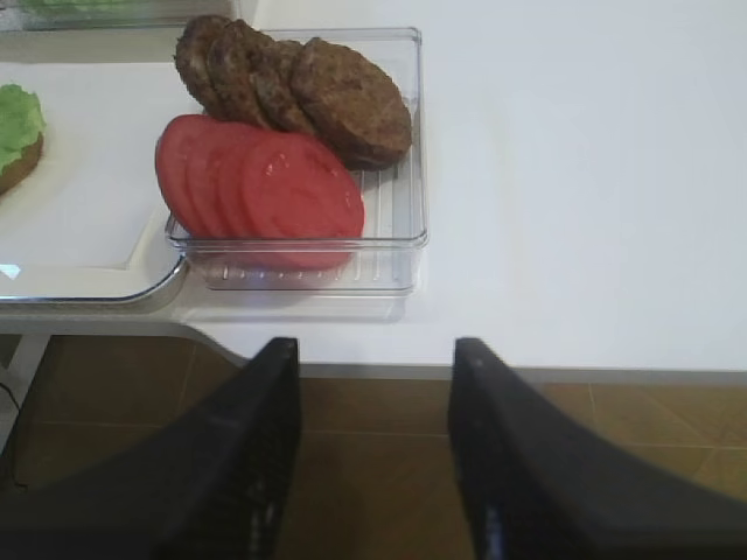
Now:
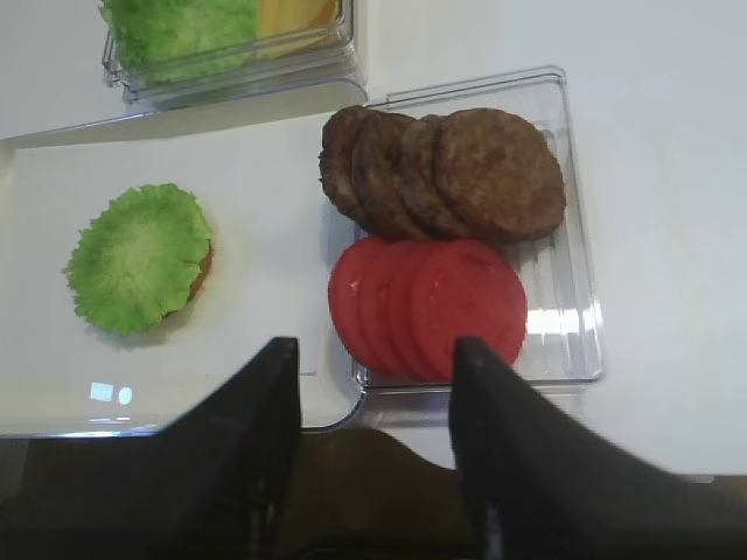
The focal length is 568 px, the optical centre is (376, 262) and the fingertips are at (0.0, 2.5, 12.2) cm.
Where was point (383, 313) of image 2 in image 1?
[212, 176]
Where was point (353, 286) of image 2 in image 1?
[184, 147]
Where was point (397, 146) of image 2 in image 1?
[259, 51]
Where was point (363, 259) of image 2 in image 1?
[199, 126]
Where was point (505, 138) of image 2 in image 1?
[363, 76]
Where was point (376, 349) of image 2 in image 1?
[198, 206]
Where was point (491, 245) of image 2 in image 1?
[338, 155]
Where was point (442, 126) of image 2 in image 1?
[305, 45]
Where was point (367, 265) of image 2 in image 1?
[202, 131]
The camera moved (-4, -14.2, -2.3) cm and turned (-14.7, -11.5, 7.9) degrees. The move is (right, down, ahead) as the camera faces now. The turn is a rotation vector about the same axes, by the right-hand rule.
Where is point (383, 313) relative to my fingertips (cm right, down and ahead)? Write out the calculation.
In image 1: (212, 176)
Lens distortion: small
Corrected for the turn = (212, 176) rotated by (14.7, 11.5, -7.9) degrees = (303, 41)
Parallax in y = 41 - 313 = -272 px
Pixels from centre = 41 - 262 = -221 px
Depth = (focal length * move down - pixels from centre * move ahead) / parallax = (568 * (-14.2) - (-221) * (-2.3)) / (-272) = (-8065.6 - 508.3) / (-272) = -8573.9 / (-272) = 31.5 cm
Right of the camera = (x - centre x) * depth / focal length = (383 - 376) * 31.5 / 568 = 0.4 cm
Down from the camera = (y - centre y) * depth / focal length = (313 - 262) * 31.5 / 568 = 2.8 cm
From the fingertips = (right, down, depth) - fingertips = (0.4, 2.8, 31.5) - (0.0, 2.5, 12.2) = (0.4, 0.3, 19.3) cm
If I closed now, would that point be between the fingertips? no
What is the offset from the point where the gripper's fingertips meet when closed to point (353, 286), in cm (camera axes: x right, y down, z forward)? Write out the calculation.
In image 1: (184, 147)
Lens distortion: small
Corrected for the turn = (184, 147) rotated by (14.7, 11.5, -7.9) degrees = (270, 15)
Parallax in y = 15 - 286 = -271 px
Pixels from centre = 15 - 262 = -247 px
Depth = (focal length * move down - pixels from centre * move ahead) / parallax = (568 * (-14.2) - (-247) * (-2.3)) / (-271) = (-8065.6 - 568.1) / (-271) = -8633.7 / (-271) = 31.9 cm
Right of the camera = (x - centre x) * depth / focal length = (353 - 376) * 31.9 / 568 = -1.3 cm
Down from the camera = (y - centre y) * depth / focal length = (286 - 262) * 31.9 / 568 = 1.3 cm
From the fingertips = (right, down, depth) - fingertips = (-1.3, 1.3, 31.9) - (0.0, 2.5, 12.2) = (-1.3, -1.2, 19.7) cm
If I closed now, would that point be between the fingertips? no
